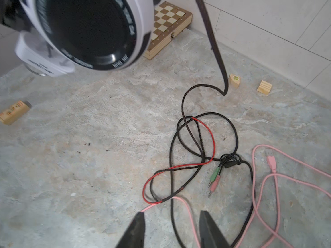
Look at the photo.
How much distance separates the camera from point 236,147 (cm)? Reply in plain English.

Roughly 34.1 cm.

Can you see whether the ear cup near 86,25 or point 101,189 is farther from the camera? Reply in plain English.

That would be point 101,189.

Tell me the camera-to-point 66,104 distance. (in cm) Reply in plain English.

Close to 40.9 cm.

